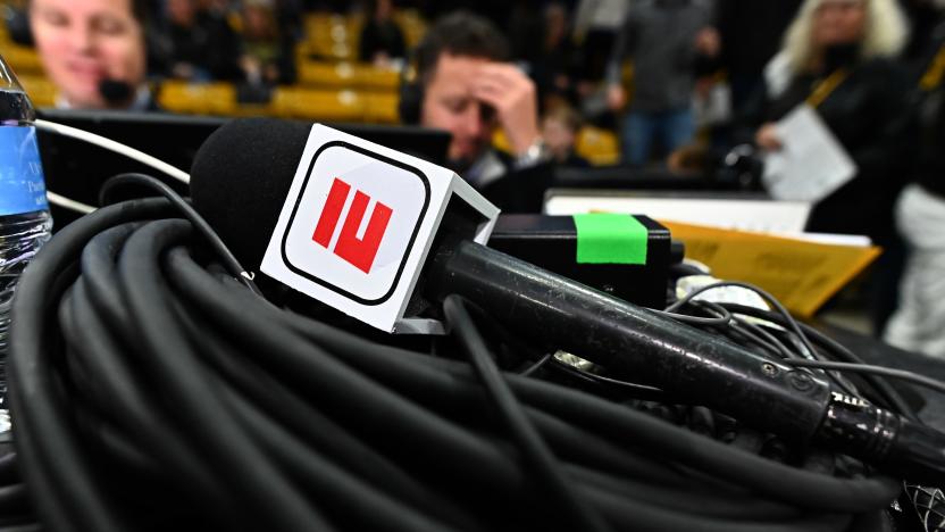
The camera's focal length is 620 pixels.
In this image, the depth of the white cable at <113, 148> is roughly 15.0 inches.
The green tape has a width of 1.5 inches.
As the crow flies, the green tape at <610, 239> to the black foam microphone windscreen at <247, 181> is 7.7 inches.
